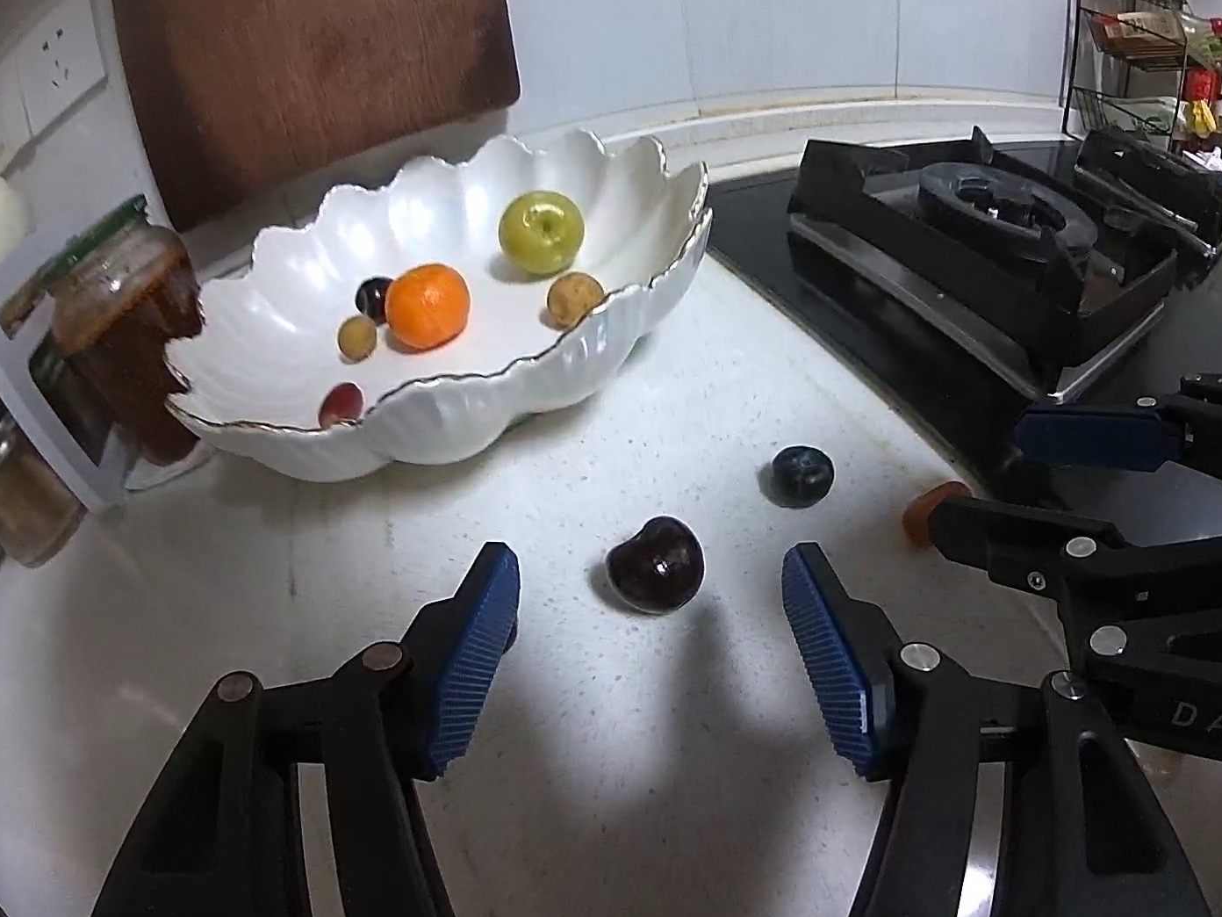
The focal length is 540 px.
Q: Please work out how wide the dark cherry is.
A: Approximately 2.8 cm.
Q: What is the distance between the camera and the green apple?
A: Approximately 27.3 cm.
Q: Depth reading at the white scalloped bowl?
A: Approximately 15.3 cm.
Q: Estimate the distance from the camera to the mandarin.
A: Approximately 24.3 cm.
